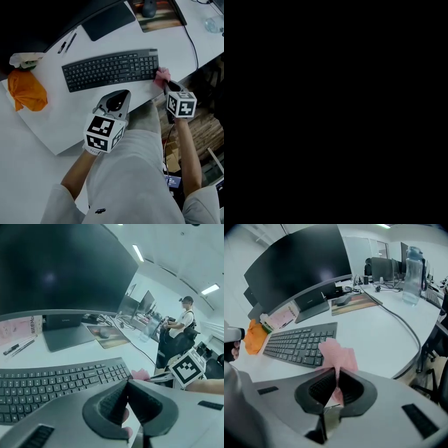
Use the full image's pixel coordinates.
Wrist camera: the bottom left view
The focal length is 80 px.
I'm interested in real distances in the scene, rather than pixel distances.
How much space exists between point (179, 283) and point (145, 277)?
1.926 metres

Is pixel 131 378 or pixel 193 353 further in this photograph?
pixel 131 378

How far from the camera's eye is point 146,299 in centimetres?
108.3

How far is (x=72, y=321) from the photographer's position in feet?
1.272

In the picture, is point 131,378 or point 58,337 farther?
point 58,337

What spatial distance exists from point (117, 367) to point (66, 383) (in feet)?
0.573

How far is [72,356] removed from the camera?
27.5 cm

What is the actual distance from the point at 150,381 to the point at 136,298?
15.936 ft

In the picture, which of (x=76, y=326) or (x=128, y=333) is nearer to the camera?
(x=76, y=326)

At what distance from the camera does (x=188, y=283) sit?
9.048ft

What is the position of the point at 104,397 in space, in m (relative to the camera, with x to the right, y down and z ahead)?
(-0.009, 0.056, 0.061)

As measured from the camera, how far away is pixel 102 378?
22.3 cm

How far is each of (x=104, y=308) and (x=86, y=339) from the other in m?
0.174

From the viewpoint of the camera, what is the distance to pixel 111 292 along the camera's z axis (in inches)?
14.29

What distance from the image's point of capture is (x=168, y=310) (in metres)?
3.539

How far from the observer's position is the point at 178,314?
3.339m

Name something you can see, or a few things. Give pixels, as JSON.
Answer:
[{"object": "dark monitor", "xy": [59, 267]}]

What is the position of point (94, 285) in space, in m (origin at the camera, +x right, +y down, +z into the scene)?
(-0.074, -0.193, 0.282)
